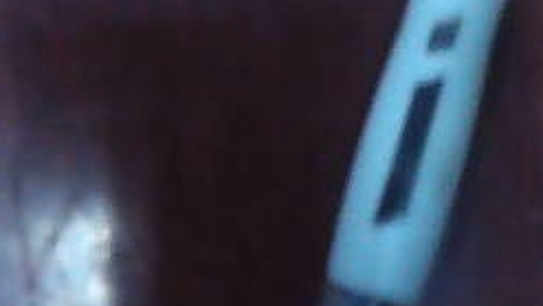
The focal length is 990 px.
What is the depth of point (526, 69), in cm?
11.5
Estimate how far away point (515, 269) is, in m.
0.112
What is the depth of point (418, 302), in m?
0.111
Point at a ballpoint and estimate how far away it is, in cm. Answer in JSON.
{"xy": [416, 139], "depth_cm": 10.1}
